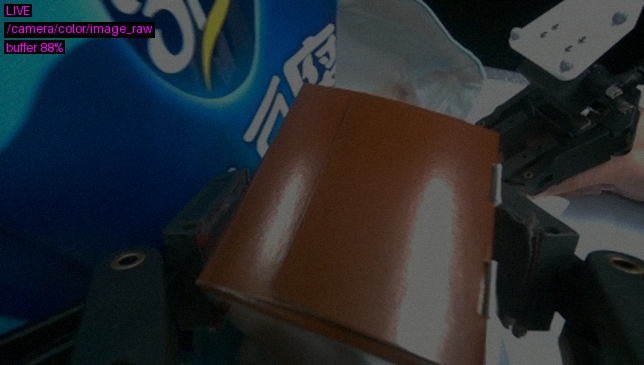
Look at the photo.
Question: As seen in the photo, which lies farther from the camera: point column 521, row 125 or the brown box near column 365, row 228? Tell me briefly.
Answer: Point column 521, row 125 is the farther one.

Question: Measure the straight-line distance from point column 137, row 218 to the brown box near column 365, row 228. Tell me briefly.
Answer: Just about 51mm.

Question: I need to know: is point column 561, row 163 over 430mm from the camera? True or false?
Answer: False

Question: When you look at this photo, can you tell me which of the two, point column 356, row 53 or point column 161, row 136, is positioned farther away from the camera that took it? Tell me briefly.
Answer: I'd go with point column 356, row 53.

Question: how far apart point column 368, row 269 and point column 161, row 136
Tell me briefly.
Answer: ~55mm

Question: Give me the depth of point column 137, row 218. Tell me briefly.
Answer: Looks like 74mm.

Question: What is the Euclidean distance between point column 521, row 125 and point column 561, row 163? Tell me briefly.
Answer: About 39mm.

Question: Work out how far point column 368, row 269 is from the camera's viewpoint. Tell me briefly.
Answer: About 62mm.

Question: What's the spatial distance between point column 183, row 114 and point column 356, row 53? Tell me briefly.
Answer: Just about 175mm.

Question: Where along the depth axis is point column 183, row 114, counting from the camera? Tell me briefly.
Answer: The depth is 82mm.

